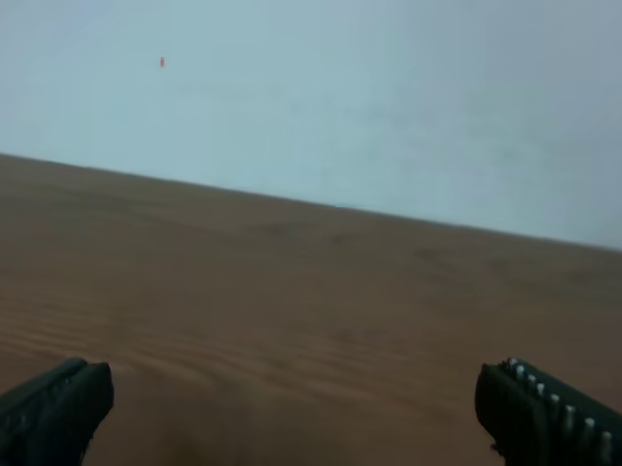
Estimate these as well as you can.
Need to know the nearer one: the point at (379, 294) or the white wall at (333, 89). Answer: The point at (379, 294)
